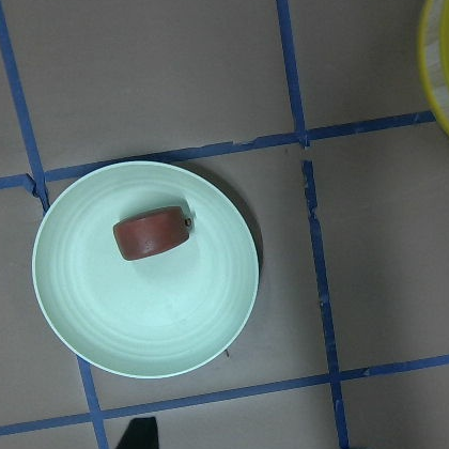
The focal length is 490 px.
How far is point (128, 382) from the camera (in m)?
0.49
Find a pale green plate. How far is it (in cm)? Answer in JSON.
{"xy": [156, 315], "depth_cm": 47.5}
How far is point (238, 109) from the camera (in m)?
0.45
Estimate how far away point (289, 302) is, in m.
0.48
